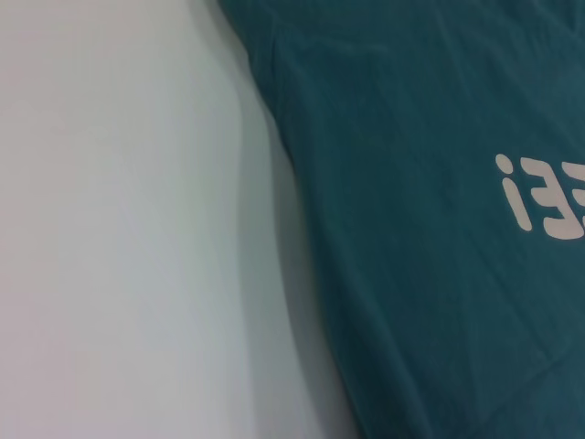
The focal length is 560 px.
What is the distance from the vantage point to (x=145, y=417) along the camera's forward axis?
182 millimetres

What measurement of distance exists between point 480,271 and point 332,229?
8.2cm

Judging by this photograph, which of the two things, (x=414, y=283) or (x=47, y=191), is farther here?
(x=414, y=283)

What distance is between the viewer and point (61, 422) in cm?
17.0

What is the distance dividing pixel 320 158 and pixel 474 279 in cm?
9.4

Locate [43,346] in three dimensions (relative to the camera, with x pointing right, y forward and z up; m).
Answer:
(-0.077, 0.178, -0.039)

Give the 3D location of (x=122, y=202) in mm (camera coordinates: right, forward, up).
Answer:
(-62, 211, 8)

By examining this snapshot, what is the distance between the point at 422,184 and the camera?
0.929ft

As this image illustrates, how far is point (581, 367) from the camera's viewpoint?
0.275 metres

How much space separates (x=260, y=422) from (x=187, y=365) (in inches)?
1.30

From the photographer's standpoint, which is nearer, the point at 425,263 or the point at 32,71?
the point at 32,71

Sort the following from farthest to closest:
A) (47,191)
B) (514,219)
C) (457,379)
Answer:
(514,219) → (457,379) → (47,191)

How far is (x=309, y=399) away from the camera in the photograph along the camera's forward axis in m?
0.213

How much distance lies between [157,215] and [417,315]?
11.8 centimetres

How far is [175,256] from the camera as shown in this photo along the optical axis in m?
0.212

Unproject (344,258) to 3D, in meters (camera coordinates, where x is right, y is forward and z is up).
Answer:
(0.025, 0.238, -0.015)

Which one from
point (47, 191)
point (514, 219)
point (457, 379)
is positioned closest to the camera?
point (47, 191)

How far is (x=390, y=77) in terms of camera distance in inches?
12.44

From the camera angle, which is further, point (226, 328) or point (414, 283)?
point (414, 283)

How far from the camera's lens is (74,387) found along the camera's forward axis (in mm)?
177

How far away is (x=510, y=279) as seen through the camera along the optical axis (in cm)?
28.0

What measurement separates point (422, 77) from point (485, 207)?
88 mm

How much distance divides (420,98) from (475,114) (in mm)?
42
